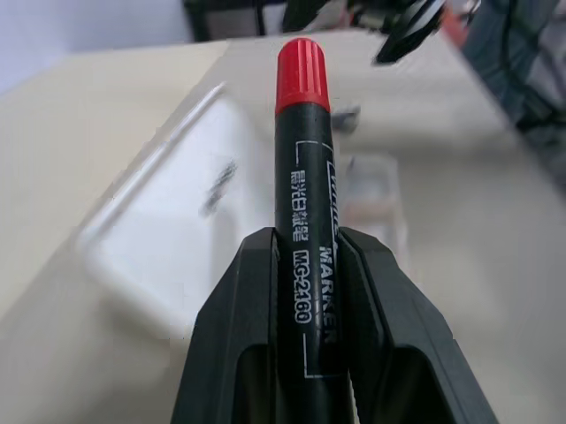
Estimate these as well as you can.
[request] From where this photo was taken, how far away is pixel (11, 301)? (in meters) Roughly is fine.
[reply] Approximately 0.23 m.
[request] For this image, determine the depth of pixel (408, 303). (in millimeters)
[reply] 64 mm or so.
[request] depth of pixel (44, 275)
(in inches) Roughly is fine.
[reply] The camera is 10 in from pixel (44, 275).
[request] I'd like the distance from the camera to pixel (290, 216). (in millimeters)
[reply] Looks like 90 mm.
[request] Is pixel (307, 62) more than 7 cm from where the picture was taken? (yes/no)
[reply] yes
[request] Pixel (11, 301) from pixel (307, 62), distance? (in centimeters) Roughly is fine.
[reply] About 25 cm.
